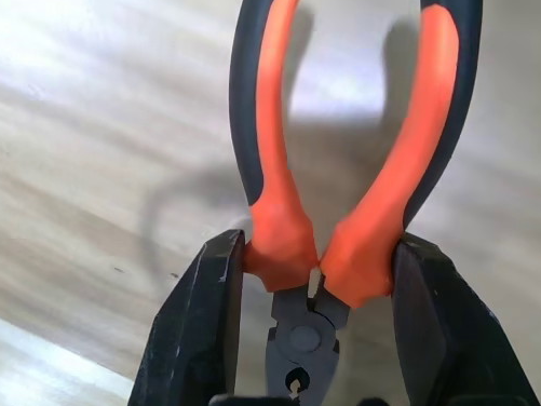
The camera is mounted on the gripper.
- depth to pixel column 134, row 249: 16.8cm
- pixel column 90, row 34 depth value: 16.6cm
- Euclidean pixel column 214, row 95–pixel column 90, row 34: 5.4cm
